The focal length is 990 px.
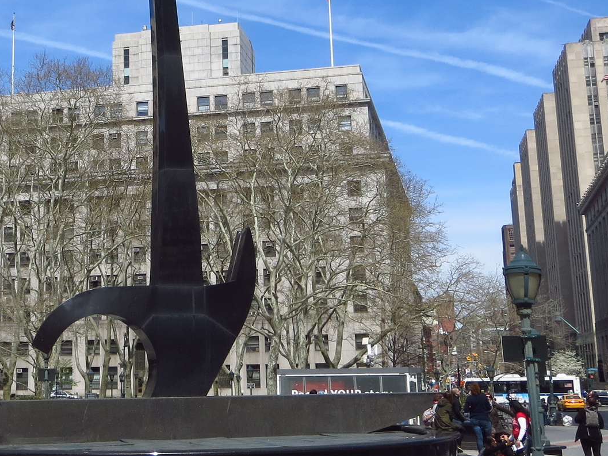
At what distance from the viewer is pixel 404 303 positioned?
51316mm

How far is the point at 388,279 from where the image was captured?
5522cm

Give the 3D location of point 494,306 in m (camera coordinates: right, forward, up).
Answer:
(13.15, 73.25, -5.38)

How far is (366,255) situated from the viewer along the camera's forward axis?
2032 inches

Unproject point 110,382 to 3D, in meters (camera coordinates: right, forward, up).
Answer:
(-13.93, 71.00, -11.09)

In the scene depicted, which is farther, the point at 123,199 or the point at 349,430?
the point at 123,199

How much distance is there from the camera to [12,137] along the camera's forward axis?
158 ft

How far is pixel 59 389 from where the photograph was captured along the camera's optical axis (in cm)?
6728

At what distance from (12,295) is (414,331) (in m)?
26.8

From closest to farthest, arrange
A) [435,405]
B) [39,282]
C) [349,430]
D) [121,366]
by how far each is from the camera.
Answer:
[349,430] < [435,405] < [39,282] < [121,366]

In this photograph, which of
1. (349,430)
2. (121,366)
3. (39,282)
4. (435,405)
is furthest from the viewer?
(121,366)

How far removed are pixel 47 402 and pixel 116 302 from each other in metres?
2.83

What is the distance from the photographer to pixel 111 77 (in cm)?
5562

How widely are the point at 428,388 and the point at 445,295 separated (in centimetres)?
2242

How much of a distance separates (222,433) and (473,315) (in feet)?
127

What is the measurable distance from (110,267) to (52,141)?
30.8ft

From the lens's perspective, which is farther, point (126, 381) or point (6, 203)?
point (126, 381)

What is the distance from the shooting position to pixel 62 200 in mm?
50374

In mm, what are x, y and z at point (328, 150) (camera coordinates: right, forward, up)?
(1211, 50980, 3969)

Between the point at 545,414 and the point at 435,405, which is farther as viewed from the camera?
the point at 545,414

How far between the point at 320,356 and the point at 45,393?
43.6m

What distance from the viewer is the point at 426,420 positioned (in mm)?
33741

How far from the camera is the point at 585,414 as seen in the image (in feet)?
79.4
